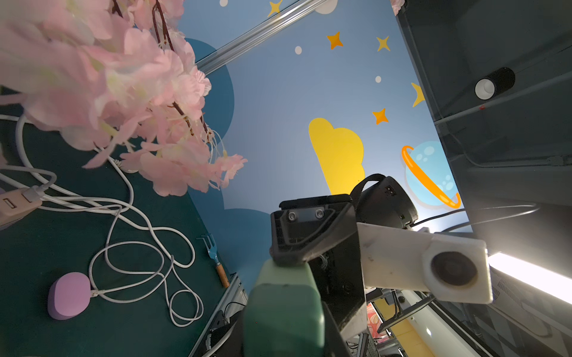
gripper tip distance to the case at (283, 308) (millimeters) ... 20
